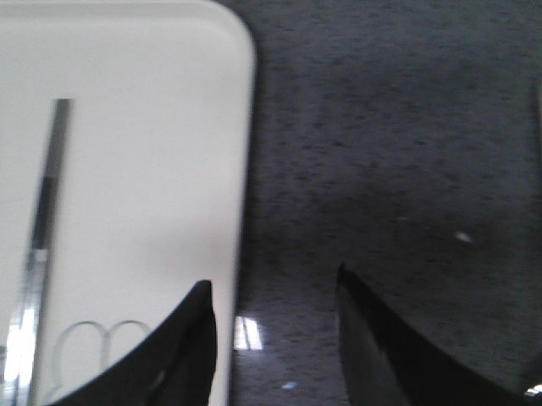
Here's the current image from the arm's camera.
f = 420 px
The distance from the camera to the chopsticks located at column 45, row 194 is 8.3 inches.
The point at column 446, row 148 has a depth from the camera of 8.3 inches.
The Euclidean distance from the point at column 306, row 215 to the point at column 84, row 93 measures 5.1 inches.
